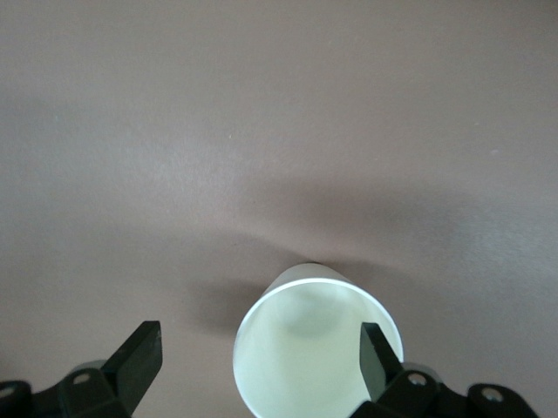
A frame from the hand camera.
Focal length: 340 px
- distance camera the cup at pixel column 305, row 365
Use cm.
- 20.4 cm
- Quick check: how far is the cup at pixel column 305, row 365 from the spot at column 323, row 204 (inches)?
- 4.1 in
